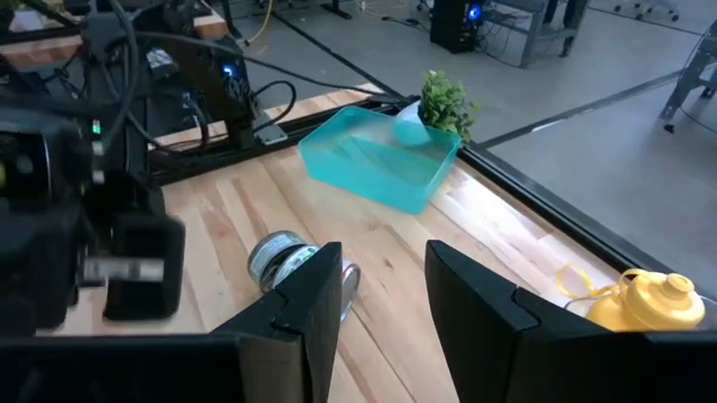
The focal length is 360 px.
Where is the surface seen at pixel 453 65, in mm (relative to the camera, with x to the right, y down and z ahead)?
(903, -1234, 3365)

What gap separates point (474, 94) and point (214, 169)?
2.618m

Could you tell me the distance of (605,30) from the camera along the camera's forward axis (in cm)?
407.4

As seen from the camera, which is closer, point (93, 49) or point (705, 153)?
point (93, 49)

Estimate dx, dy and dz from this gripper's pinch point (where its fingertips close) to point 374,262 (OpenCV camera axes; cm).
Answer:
(1.8, 7.6, 43.2)

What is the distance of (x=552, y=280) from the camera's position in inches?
20.24

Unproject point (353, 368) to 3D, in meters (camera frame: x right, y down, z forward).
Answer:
(-0.002, 0.197, 0.421)

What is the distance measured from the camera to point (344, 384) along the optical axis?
408 millimetres

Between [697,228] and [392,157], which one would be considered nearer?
[392,157]

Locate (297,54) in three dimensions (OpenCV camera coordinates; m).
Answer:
(-0.564, -1.405, 3.539)

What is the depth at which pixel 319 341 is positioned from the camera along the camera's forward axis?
0.072 meters

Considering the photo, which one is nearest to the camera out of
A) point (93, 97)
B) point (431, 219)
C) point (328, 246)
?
point (328, 246)

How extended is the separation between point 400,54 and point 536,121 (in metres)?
1.575

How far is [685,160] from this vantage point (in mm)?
2189

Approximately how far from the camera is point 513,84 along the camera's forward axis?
3.036 m

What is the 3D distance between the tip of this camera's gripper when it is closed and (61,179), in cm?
20.3

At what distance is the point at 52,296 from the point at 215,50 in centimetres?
46.6

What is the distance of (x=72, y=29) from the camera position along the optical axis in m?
1.392

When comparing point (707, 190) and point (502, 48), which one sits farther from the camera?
point (502, 48)

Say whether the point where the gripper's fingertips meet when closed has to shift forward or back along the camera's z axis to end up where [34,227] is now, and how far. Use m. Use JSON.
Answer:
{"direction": "forward", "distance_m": 0.063}

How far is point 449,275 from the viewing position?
0.085 meters

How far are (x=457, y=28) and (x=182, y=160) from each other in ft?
11.114

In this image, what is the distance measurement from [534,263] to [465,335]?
0.524 m

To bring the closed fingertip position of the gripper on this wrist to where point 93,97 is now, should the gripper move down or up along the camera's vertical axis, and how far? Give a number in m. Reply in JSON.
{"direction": "up", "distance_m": 0.109}

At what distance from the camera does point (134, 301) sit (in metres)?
0.203

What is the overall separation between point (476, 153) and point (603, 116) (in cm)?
248.4

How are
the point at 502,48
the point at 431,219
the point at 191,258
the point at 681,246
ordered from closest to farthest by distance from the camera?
the point at 191,258 < the point at 431,219 < the point at 681,246 < the point at 502,48
